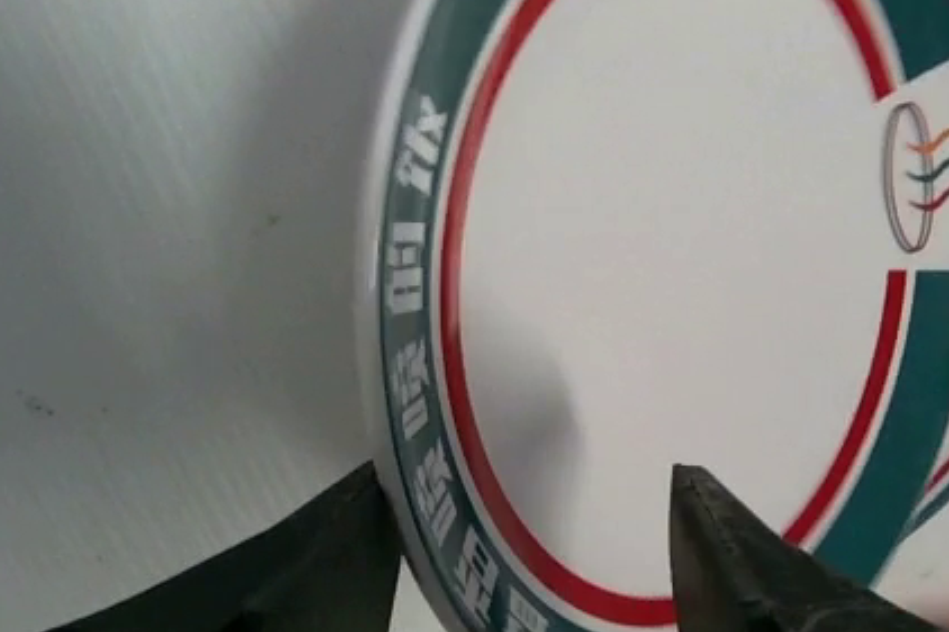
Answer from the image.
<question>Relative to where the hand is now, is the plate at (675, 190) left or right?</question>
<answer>right</answer>
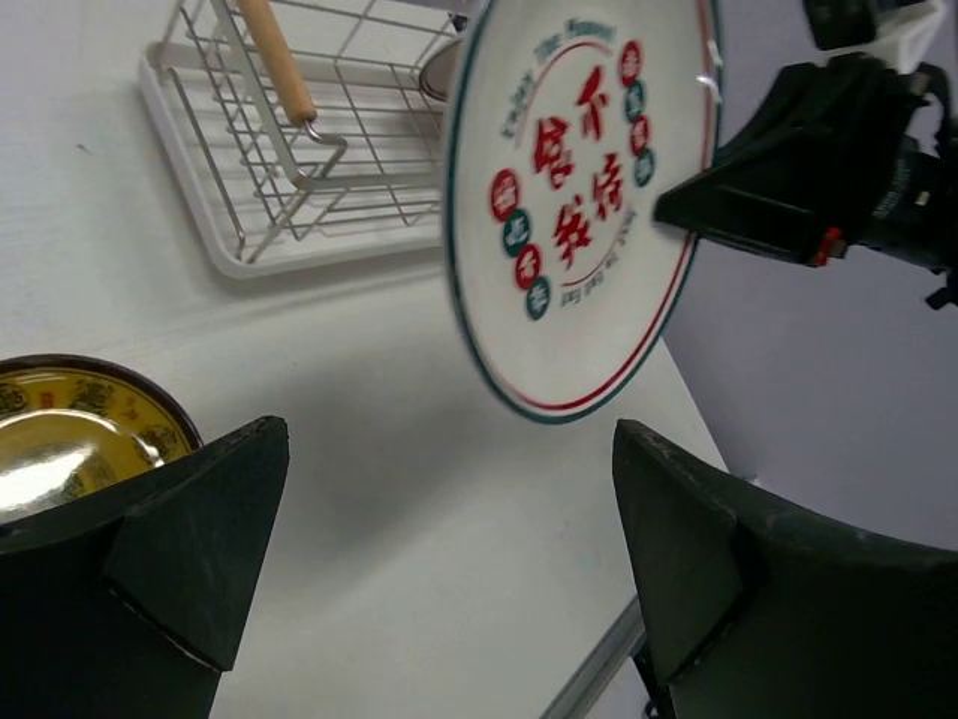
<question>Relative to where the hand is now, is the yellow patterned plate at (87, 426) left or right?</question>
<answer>left</answer>
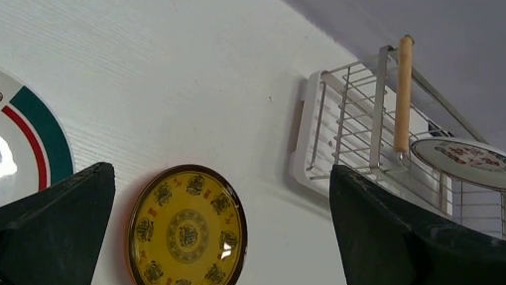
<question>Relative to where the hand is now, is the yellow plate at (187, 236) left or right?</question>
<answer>left</answer>
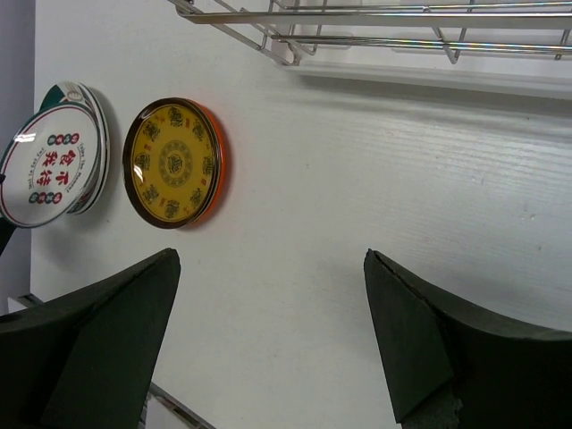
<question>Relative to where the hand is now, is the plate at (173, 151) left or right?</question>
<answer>left</answer>
